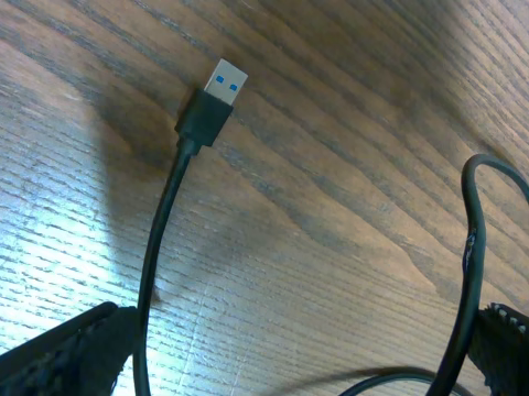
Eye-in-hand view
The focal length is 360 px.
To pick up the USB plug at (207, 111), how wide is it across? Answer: 1.4 centimetres
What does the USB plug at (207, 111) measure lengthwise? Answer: 3.3 centimetres
